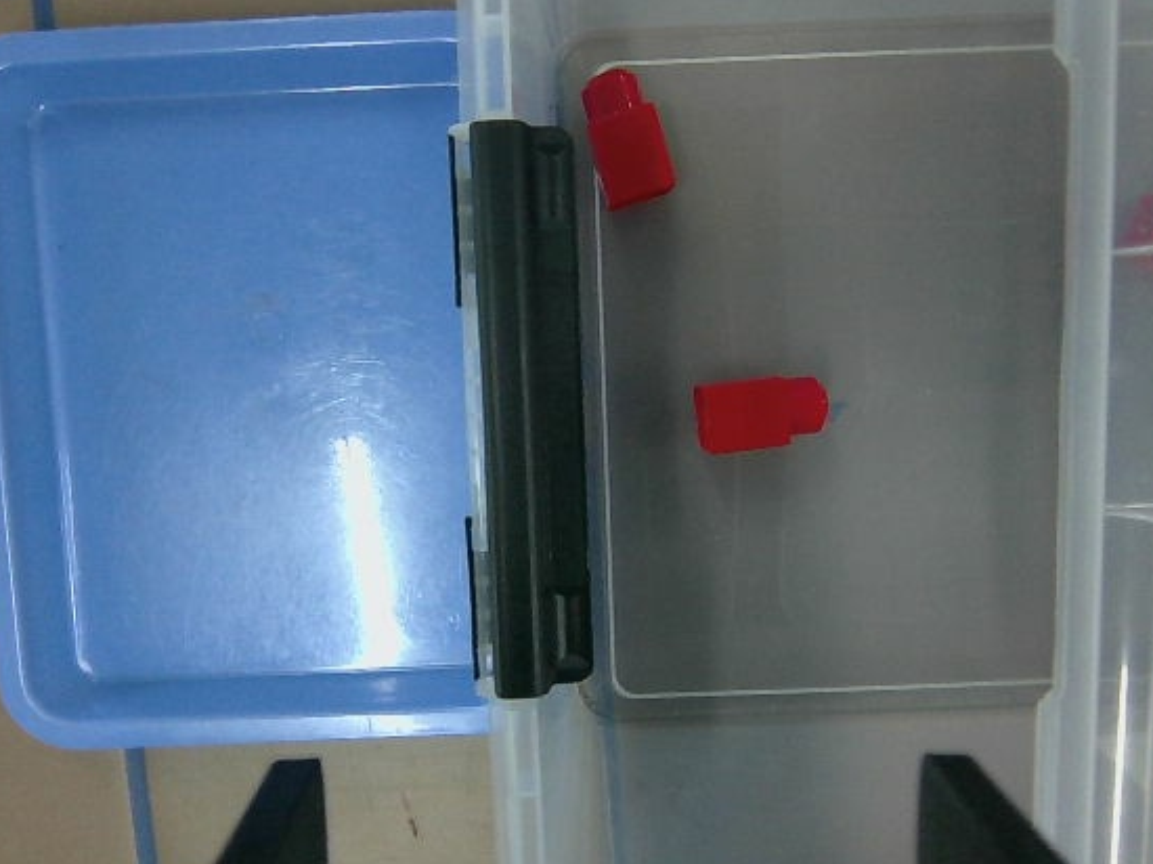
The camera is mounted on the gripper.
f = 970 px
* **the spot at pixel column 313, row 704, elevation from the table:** 0.7 inches
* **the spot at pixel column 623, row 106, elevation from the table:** 1.2 inches
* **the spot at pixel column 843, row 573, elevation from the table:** 0.0 inches
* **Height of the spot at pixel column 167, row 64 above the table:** 0.9 inches
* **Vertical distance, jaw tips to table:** 12.4 inches
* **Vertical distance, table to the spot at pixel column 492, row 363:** 6.7 inches
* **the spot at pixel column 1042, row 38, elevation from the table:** 0.0 inches
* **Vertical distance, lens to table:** 18.5 inches
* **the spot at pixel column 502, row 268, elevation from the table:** 6.7 inches
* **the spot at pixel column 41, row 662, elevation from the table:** 0.7 inches
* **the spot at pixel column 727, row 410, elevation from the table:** 1.2 inches
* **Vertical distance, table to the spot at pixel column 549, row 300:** 6.5 inches
